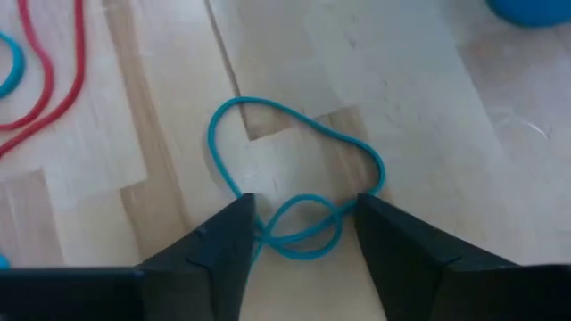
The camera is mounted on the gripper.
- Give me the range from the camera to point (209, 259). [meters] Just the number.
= 0.06
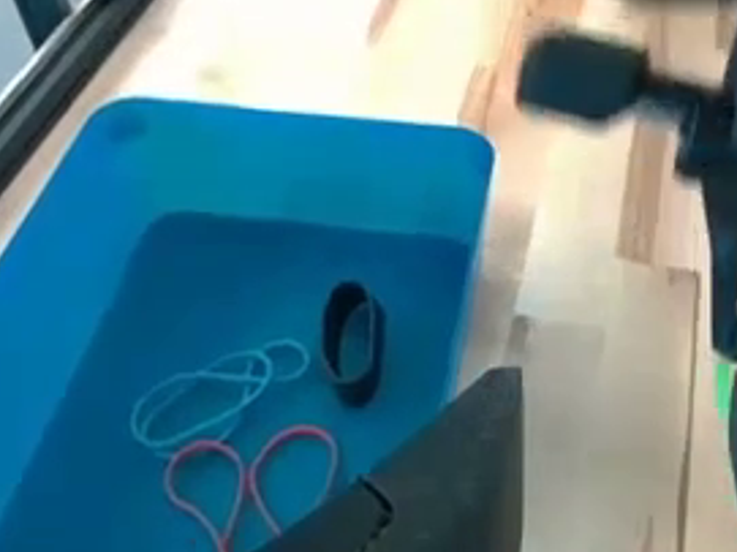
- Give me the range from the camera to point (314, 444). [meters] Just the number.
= 0.38
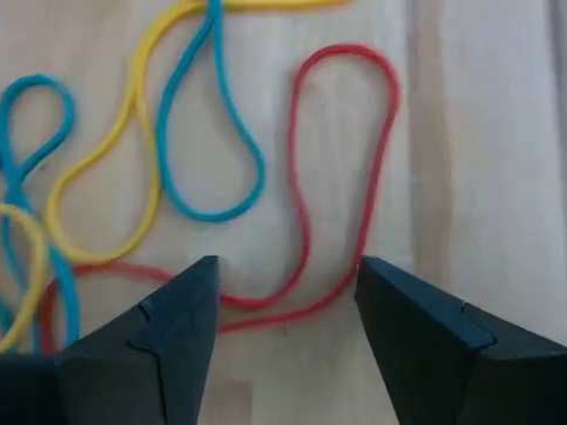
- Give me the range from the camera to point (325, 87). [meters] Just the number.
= 0.11
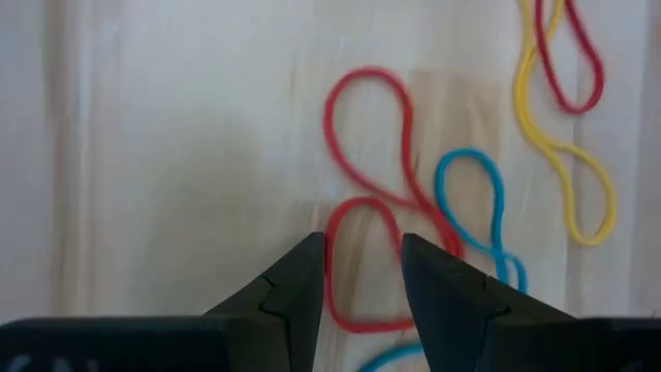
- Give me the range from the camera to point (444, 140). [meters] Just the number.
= 0.12
